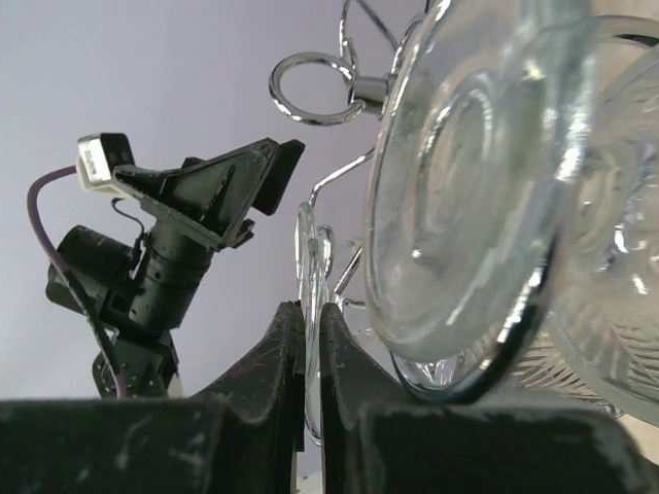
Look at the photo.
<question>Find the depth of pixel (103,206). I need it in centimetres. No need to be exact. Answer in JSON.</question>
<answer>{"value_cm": 75}</answer>
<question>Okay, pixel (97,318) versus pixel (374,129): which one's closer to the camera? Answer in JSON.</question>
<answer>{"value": "pixel (97,318)"}</answer>
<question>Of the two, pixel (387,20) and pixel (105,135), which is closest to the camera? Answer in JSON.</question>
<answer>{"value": "pixel (105,135)"}</answer>
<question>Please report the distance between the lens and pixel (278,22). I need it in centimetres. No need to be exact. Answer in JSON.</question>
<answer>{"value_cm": 78}</answer>
